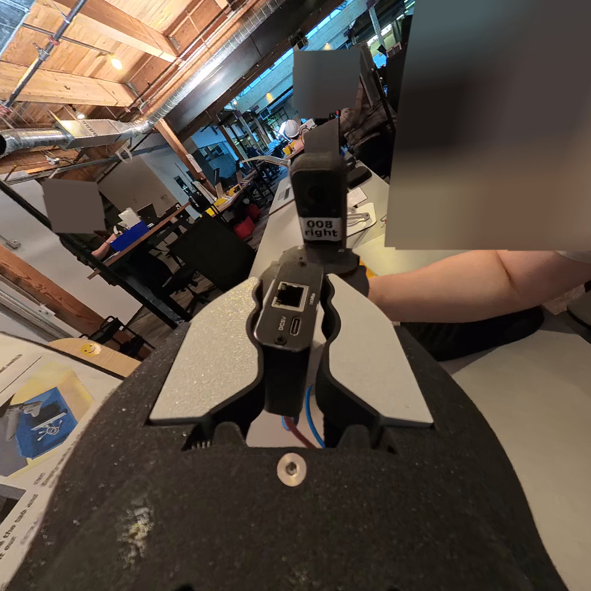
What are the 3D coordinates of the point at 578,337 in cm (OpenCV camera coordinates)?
(35.7, 5.3, 31.2)

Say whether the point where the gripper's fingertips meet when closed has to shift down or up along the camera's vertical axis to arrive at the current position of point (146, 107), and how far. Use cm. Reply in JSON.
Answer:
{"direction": "up", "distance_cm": 371.5}

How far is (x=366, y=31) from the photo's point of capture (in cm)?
488.8

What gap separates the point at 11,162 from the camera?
3726 mm

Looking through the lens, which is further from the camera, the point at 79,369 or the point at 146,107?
the point at 146,107

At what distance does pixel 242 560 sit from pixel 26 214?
6.300 metres

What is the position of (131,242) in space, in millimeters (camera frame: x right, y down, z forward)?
(-1447, -473, 2194)

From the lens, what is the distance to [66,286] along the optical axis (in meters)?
4.230

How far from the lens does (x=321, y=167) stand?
18.6 centimetres

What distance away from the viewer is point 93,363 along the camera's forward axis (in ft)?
1.243

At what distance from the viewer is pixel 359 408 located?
0.213 feet

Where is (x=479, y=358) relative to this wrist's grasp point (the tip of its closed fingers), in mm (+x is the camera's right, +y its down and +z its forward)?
(266, 99, 214)

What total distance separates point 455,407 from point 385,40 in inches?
274.63

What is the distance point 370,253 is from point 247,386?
28.06 inches

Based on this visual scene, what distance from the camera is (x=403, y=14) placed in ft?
14.816

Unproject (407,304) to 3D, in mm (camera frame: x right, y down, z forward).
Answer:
(149, 12, 329)

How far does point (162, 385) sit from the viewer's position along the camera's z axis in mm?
69

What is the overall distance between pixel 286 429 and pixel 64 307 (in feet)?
9.681

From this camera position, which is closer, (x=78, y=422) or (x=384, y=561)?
(x=384, y=561)

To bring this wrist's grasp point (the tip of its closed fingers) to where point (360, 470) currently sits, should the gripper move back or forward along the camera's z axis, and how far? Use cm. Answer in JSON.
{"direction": "back", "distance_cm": 9.4}

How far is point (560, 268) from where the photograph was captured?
28.5 cm

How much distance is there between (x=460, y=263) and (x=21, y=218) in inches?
242.88

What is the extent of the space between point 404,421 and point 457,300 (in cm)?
32.1

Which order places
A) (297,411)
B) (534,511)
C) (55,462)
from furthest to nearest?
1. (55,462)
2. (534,511)
3. (297,411)

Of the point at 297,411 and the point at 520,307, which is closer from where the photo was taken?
the point at 297,411

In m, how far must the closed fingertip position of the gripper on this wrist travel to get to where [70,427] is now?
0.379

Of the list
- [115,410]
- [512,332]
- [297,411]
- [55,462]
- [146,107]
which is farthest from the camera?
[146,107]
